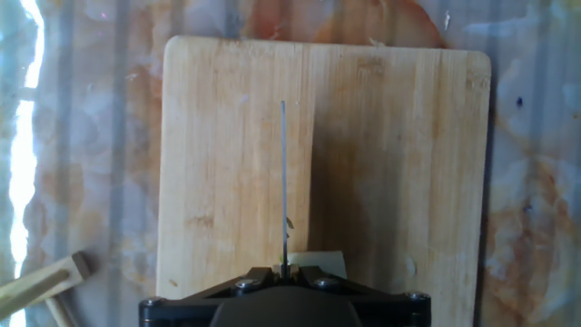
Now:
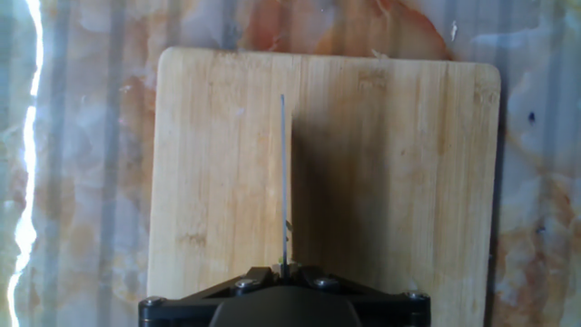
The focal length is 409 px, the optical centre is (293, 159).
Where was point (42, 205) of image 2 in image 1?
[50, 191]
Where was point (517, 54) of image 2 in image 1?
[506, 43]
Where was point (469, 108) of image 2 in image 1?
[462, 94]
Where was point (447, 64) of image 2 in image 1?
[441, 52]
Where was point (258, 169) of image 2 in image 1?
[262, 153]
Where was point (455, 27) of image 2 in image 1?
[448, 17]
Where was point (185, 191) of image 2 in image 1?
[192, 175]
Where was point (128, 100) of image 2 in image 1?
[134, 88]
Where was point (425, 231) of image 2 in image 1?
[420, 210]
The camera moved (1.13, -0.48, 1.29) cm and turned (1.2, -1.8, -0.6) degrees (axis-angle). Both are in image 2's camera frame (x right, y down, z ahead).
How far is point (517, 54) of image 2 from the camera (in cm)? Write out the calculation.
In image 1: (506, 43)
Lens distortion: small
Without the rotation = (506, 43) rotated by (-1.2, 1.8, 0.6) degrees = (523, 53)
Parallax in x = 523 - 517 = 6 px, too small to triangulate
Estimated depth: about 30.0 cm
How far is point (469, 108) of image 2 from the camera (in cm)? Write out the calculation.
In image 1: (462, 94)
Lens distortion: small
Without the rotation = (462, 94) rotated by (-1.2, 1.8, 0.6) degrees = (477, 104)
Parallax in x = 477 - 469 = 8 px, too small to triangulate
Estimated depth: about 28.4 cm
